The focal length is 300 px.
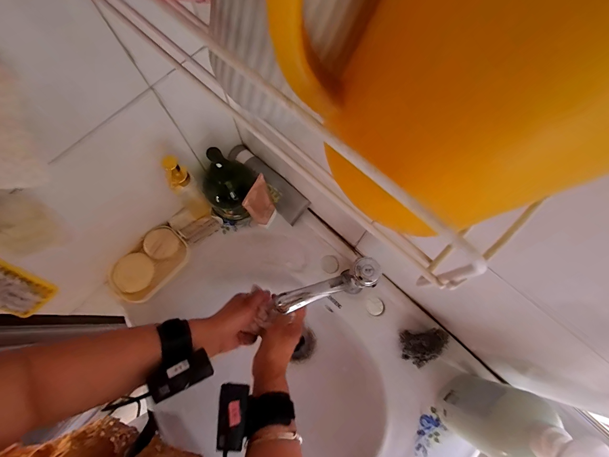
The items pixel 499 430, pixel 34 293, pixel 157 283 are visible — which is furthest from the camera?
pixel 157 283

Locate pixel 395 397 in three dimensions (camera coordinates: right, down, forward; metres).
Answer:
(0.146, 0.270, 0.477)

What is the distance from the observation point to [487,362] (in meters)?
0.451

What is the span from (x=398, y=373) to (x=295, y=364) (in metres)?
0.202

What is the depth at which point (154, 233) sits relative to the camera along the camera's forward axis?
0.513 metres

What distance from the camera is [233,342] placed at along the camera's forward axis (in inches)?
17.33

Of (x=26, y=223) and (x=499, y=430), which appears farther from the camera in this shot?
(x=499, y=430)

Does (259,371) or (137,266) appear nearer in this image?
(259,371)

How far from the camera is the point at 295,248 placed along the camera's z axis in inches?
21.33

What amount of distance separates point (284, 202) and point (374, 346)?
0.949 ft

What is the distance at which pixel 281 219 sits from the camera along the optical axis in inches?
21.54

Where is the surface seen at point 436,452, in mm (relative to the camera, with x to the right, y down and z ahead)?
(198, 336, 447)

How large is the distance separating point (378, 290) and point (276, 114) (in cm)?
44.0

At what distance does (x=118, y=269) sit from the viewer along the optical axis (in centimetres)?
49.4

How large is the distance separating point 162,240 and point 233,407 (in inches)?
11.56

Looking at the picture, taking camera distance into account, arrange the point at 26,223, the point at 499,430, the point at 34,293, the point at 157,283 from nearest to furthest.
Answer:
the point at 34,293 → the point at 26,223 → the point at 499,430 → the point at 157,283

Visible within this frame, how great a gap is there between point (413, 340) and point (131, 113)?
1.626ft

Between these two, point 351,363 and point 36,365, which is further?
point 351,363

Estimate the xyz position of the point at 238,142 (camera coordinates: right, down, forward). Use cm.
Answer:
(-11.8, -15.3, 53.0)

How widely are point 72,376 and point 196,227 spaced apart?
10.94 inches

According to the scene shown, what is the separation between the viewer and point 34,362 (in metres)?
0.303

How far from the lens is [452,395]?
1.434 ft

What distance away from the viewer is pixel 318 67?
8.9 centimetres
